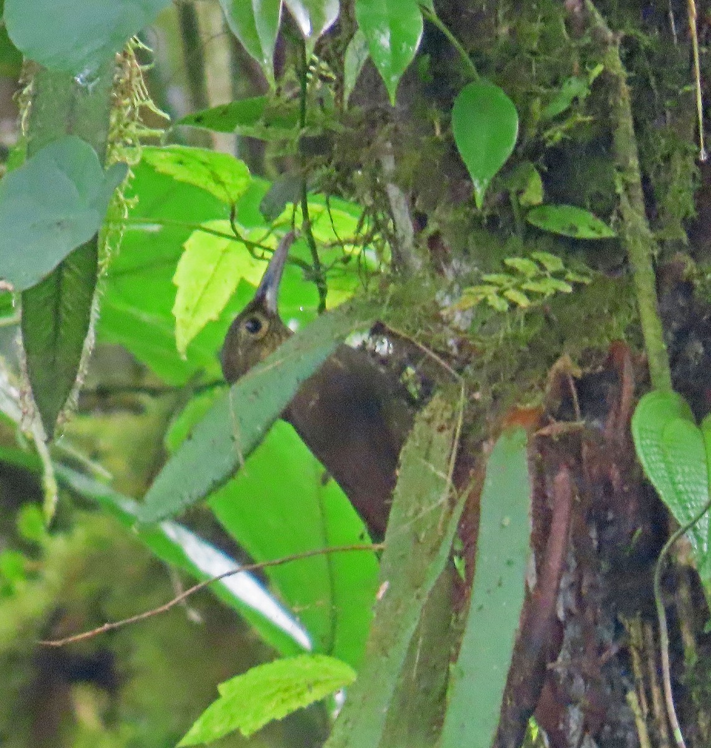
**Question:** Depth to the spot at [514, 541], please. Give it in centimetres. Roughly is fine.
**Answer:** 43 cm.

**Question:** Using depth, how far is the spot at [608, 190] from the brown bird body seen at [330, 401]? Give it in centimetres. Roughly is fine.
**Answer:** 16 cm.

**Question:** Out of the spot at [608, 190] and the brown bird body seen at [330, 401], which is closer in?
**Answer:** The spot at [608, 190].

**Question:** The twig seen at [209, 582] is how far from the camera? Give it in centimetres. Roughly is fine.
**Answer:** 47 cm.

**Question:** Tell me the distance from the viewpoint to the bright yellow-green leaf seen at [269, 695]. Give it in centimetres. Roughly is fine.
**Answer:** 53 cm.

